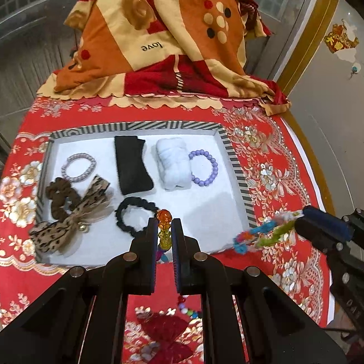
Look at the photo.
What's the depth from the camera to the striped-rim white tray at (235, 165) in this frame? The z-distance from the camera to the striped-rim white tray at (235, 165) is 11.8 in.
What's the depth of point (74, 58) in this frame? The z-distance from the camera to point (74, 58) is 13.2 in.
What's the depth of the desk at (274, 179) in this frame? The z-distance from the camera to the desk at (274, 179) is 13.7 in.
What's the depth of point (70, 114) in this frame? The z-distance from the camera to point (70, 114) is 12.2 in.
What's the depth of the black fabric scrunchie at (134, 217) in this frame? The z-distance from the camera to the black fabric scrunchie at (134, 217) is 9.8 in.
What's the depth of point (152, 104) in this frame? The z-distance from the camera to point (152, 104) is 14.2 in.
